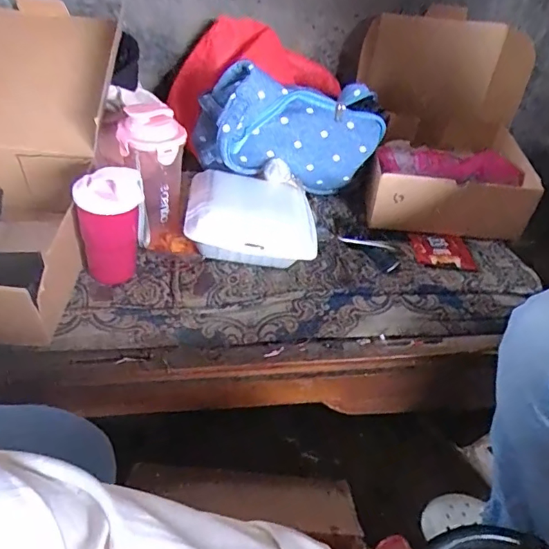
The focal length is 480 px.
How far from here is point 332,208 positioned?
856 mm

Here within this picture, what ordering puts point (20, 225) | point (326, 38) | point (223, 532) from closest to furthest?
point (223, 532), point (20, 225), point (326, 38)

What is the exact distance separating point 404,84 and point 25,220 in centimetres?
76.5

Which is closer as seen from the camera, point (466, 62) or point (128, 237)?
point (128, 237)

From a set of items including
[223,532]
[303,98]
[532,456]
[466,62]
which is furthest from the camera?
[466,62]

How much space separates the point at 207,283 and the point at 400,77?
25.25 inches

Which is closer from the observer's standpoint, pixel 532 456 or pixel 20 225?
pixel 532 456

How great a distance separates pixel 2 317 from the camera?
1.691 feet

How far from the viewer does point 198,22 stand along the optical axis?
105.9cm

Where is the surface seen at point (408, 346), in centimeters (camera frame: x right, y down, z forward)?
(19.2, 10.2, 68.8)

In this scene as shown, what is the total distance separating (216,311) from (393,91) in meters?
0.653

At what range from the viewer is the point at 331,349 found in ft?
2.155

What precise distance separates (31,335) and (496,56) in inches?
38.26

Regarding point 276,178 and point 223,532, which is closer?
point 223,532

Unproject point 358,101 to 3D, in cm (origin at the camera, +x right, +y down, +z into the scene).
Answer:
(14.3, -29.4, 81.9)

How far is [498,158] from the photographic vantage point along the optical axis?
830 millimetres

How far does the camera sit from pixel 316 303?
662 millimetres

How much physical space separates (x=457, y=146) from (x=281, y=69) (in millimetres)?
408

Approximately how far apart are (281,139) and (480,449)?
0.660 m

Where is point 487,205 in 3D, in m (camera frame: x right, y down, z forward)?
(0.344, -0.112, 0.777)

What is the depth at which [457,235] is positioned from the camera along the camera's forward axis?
2.617ft

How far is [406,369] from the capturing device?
0.690 metres

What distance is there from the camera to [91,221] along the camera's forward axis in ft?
1.915
